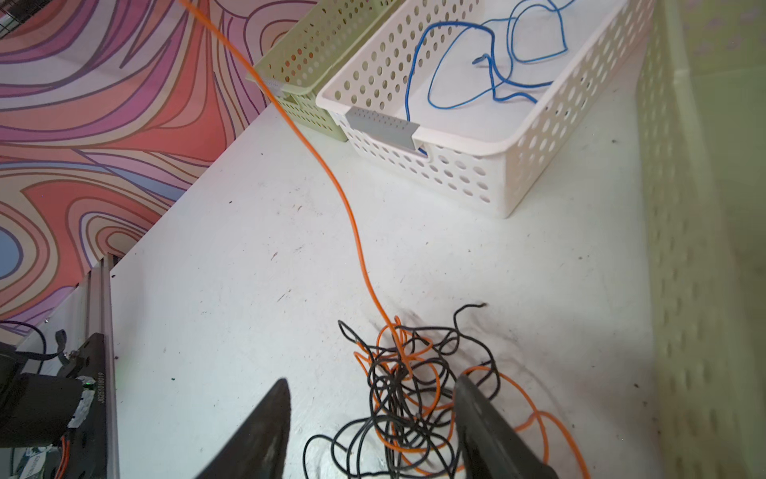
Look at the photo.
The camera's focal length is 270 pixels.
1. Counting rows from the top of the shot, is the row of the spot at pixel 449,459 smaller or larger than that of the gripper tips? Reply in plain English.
The row number is larger for the spot at pixel 449,459.
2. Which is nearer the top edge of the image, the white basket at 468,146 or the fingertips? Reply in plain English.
The white basket at 468,146 is nearer the top of the image than the fingertips.
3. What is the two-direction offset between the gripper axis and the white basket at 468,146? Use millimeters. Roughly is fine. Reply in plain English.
61 mm right and 62 mm up, roughly.
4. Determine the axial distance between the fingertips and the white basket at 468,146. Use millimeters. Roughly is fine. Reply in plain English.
I'd say 101 mm.
